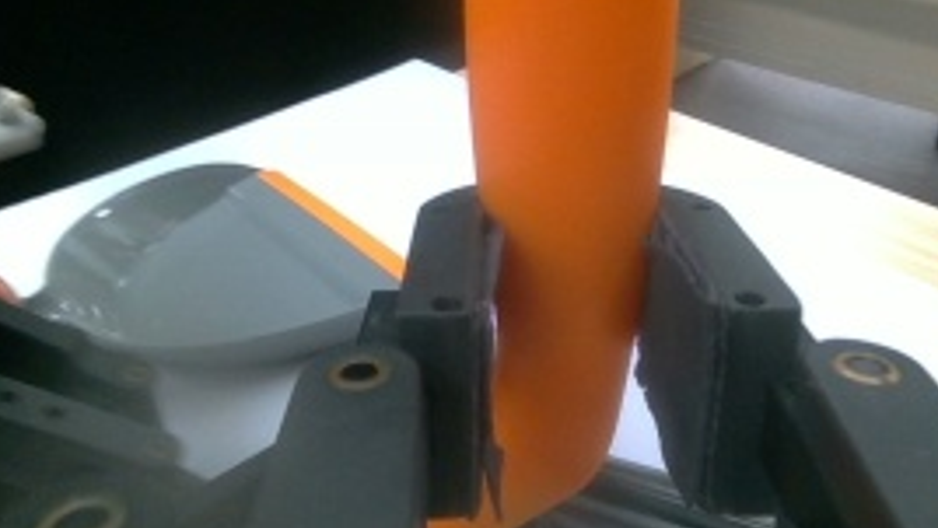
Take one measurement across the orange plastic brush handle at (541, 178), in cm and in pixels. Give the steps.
Physical span ≈ 2.2 cm
Endpoints: (476, 176), (655, 184)
Span in the image = sqrt((655 - 476)^2 + (184 - 176)^2) = 179 px
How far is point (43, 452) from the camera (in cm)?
15.8
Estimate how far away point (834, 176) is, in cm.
46.6
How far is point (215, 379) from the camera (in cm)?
33.1
